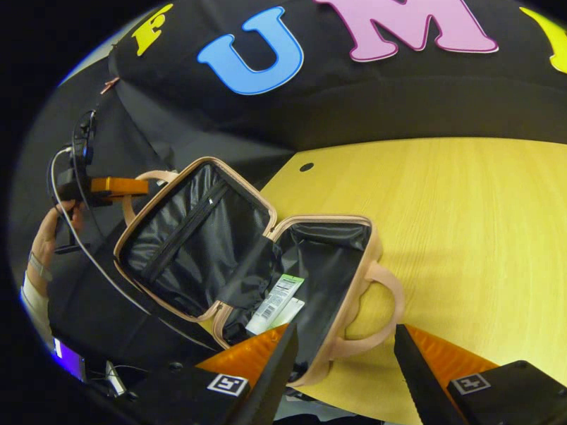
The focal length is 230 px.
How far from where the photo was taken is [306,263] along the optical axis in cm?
42.0

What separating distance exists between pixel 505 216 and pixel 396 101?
1.430 ft

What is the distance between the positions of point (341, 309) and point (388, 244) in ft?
0.666

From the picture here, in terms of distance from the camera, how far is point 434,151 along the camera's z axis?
1.698 feet

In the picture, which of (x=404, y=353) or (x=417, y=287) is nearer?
(x=404, y=353)

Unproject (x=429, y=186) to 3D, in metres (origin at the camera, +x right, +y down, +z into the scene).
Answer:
(0.330, -0.077, 0.438)

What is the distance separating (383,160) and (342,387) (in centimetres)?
64.6

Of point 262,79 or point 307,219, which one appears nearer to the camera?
point 307,219

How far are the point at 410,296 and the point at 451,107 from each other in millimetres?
549

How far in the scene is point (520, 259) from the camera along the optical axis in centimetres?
20.4

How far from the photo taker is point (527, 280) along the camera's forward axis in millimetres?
173

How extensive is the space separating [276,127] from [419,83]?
0.515 metres

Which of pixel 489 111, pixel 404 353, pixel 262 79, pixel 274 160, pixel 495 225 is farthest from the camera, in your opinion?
pixel 274 160

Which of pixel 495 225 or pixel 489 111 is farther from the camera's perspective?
pixel 489 111

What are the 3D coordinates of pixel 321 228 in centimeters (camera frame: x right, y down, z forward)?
(7.0, 3.2, 40.6)

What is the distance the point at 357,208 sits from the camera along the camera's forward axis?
0.515 metres

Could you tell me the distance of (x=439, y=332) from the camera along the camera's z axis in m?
0.220

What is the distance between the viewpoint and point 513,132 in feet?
1.103

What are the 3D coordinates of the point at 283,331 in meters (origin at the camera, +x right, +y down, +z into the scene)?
(-0.005, 0.089, 0.132)

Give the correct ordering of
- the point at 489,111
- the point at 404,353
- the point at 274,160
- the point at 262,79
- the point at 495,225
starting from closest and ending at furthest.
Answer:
the point at 404,353 < the point at 495,225 < the point at 489,111 < the point at 262,79 < the point at 274,160

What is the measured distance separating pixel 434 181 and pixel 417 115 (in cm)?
24.2

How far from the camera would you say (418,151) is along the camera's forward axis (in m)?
0.551

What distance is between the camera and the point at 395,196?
477 millimetres
